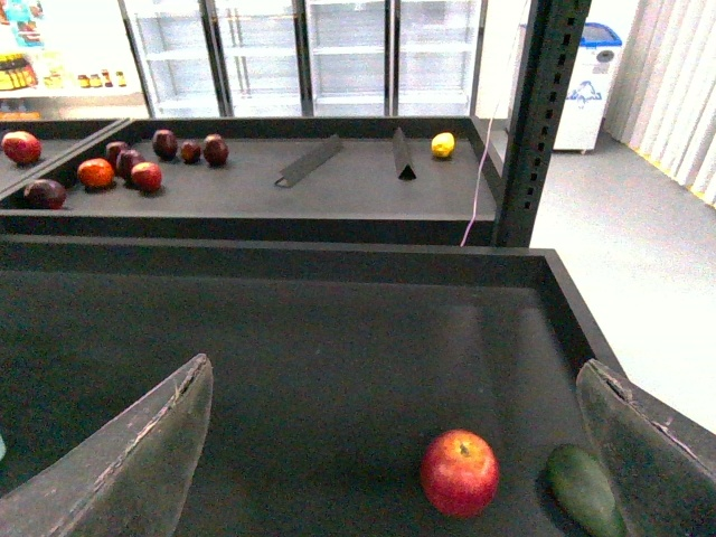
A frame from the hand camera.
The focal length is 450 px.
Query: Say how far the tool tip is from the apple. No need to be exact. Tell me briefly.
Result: The apple is located 40 cm from the end effector's fingertips.
